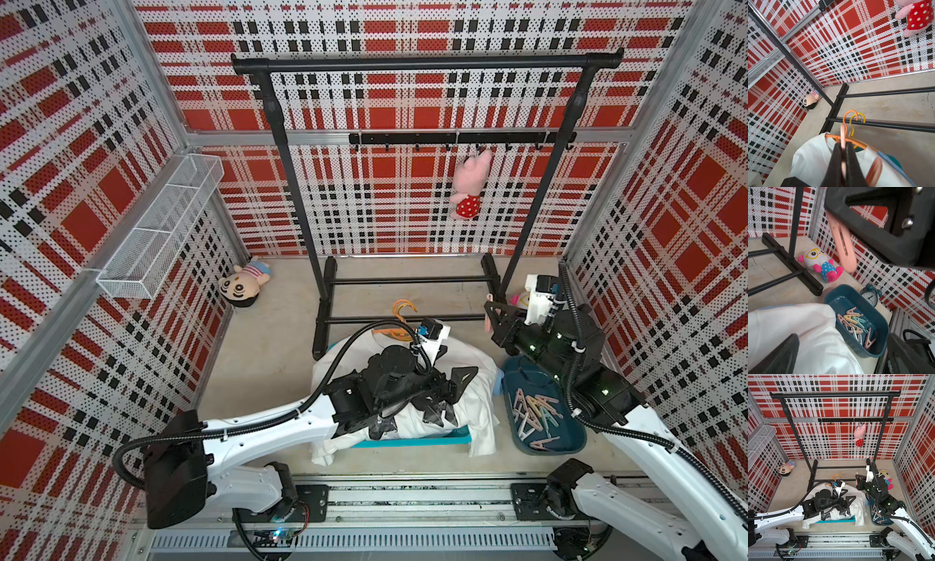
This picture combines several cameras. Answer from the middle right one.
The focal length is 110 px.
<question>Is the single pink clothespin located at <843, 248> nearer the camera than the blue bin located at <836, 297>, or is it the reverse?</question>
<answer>single pink clothespin</answer>
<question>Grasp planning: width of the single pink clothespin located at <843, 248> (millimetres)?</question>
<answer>14</answer>
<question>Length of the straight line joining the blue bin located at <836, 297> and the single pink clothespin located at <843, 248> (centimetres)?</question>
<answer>37.1</answer>
